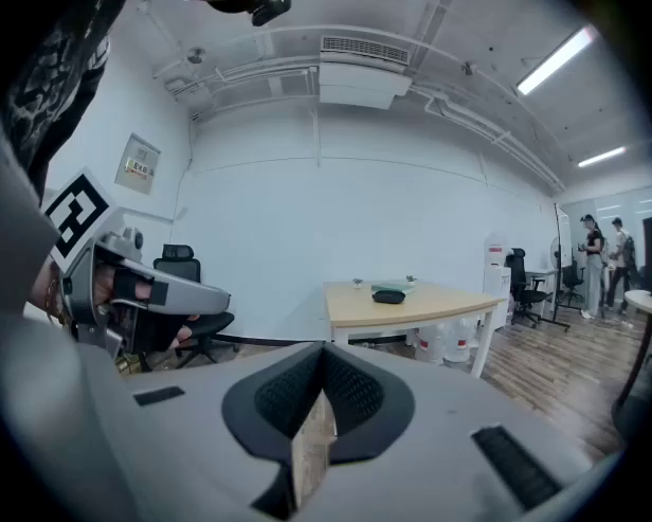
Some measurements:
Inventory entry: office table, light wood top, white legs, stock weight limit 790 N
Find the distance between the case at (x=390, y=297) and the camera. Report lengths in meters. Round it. 0.8m
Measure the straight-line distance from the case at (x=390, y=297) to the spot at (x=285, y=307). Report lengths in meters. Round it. 1.2m
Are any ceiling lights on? Yes, they are lit.
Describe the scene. A wide-angle view from a gripper shows a white-walled room with a light wooden table, office chairs and a wood-look floor. Another hand-held device with a black-and-white marker is at the left, and two people stand in the background on the right. Pipes and an air-conditioning unit run along the ceiling.
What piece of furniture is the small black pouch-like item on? Table
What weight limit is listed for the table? 790 N
